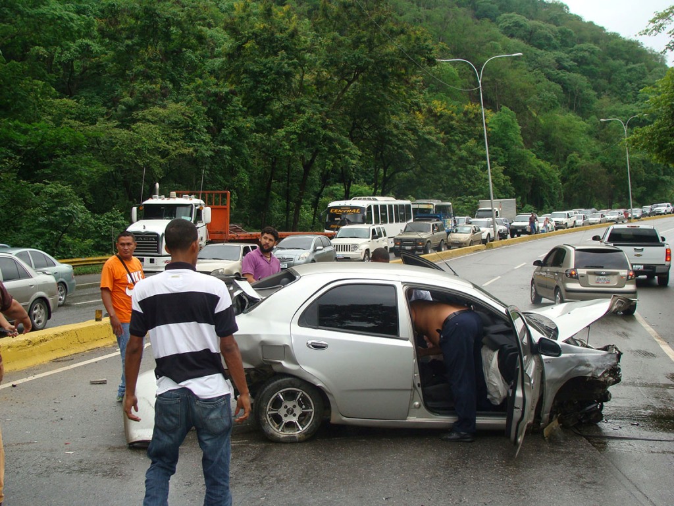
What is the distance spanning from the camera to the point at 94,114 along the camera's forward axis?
107 ft

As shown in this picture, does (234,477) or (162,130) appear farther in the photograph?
(162,130)

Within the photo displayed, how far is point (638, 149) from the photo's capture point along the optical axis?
2011 cm

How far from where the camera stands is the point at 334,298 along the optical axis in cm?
564

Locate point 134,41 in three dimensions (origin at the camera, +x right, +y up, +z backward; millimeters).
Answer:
(-10456, 10932, -33375)

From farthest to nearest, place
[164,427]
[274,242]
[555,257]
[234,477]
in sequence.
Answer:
[555,257] → [274,242] → [234,477] → [164,427]

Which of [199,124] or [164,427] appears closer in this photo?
[164,427]

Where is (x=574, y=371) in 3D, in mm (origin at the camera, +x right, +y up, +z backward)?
(2047, -1017, -5559)

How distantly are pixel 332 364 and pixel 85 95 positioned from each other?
33887 millimetres

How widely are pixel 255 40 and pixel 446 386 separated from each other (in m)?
32.5

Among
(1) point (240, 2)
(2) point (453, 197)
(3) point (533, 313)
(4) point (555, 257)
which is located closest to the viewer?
(3) point (533, 313)

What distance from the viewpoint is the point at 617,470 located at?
5055 millimetres

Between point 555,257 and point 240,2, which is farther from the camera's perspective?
point 240,2

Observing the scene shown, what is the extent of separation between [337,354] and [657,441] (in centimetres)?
299

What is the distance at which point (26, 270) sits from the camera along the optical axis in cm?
1217

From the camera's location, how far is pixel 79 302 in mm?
16797

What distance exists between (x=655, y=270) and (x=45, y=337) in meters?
17.3

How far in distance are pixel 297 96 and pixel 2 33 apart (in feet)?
55.4

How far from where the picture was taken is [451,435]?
18.2 ft

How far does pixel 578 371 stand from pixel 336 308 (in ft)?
7.10

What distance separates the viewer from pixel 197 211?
23891 mm

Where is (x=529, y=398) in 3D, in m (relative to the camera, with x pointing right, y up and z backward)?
(1.47, -1.11, -4.93)

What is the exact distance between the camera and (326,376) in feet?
17.8
